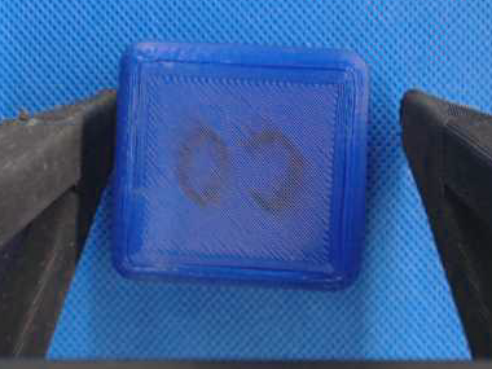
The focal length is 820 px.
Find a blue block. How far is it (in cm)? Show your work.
Position in the image: (242, 162)
Opposite edges: (116, 159), (365, 169)
Apparent size = √((365 - 116)² + (169 - 159)²) = 249 px
Real size ≈ 4.3 cm
Distance from the camera = focal length · real size / apparent size = 820 · 4.3 / 249 = 14.2 cm
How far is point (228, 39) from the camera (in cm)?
17.3
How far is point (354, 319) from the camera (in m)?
0.173
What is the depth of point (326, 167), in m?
0.142
